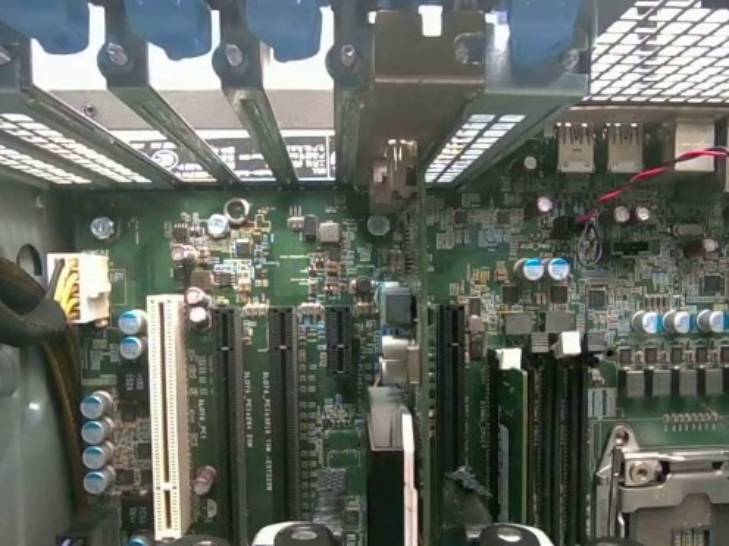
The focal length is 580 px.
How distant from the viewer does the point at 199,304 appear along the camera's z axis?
20.5cm

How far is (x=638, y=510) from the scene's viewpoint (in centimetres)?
21.4

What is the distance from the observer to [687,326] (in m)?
0.211

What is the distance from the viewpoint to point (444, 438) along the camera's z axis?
0.209 metres

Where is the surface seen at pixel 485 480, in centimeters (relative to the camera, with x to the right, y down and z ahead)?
(4.6, 7.8, 21.3)

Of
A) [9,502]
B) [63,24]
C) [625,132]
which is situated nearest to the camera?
[63,24]

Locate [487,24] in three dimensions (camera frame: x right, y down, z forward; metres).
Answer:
(0.022, -0.044, 0.105)

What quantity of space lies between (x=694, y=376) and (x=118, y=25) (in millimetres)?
216

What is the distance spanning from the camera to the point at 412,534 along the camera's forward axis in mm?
135

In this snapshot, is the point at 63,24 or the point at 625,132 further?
the point at 625,132

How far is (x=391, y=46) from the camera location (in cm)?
10.3

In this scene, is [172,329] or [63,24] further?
[172,329]

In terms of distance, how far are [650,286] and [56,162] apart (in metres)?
0.206

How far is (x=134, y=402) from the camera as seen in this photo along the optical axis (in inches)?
8.22

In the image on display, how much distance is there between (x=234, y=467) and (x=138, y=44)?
15.3 cm

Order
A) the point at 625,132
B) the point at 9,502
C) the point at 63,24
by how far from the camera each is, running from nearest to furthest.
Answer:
the point at 63,24 < the point at 9,502 < the point at 625,132

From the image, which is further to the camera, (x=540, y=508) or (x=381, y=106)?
(x=540, y=508)

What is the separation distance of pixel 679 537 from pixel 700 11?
19.2cm

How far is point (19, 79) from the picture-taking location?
0.105 meters

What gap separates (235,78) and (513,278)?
14.1 cm

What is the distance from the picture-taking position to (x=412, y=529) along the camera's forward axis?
5.31 inches

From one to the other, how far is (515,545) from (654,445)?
14.6 centimetres

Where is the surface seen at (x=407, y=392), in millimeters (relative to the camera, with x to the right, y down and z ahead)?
(11, 31, 150)
